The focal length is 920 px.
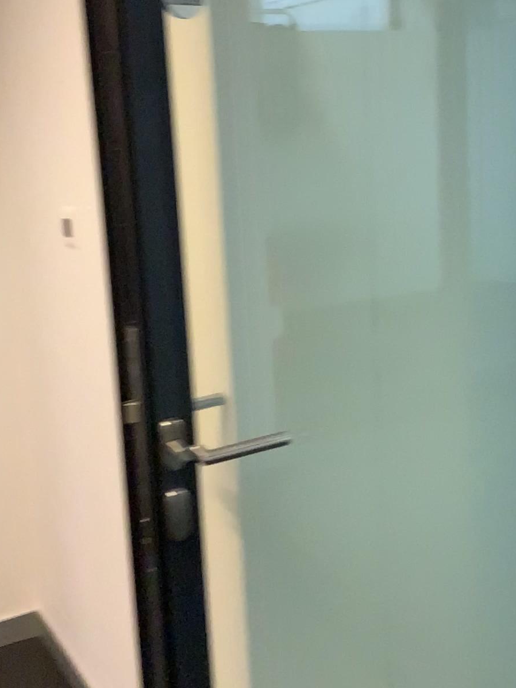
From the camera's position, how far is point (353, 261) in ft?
4.99

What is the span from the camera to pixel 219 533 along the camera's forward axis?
151 cm

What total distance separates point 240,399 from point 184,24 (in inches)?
22.9

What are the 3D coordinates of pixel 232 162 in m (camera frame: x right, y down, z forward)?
(-0.04, -0.27, 1.35)

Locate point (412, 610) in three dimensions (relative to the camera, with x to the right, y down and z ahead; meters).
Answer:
(0.29, 0.49, 1.73)

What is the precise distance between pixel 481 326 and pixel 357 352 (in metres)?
0.28

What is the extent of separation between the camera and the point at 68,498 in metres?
2.25

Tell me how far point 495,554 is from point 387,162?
0.81 m

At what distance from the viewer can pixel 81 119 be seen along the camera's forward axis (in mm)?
1207

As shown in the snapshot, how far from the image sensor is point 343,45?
4.70 feet

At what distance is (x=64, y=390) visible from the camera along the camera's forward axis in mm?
2123

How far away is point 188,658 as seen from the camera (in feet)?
4.64

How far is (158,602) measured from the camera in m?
1.32

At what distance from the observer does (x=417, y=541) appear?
67.1 inches

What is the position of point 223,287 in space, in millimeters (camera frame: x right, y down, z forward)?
(-52, -85, 1373)
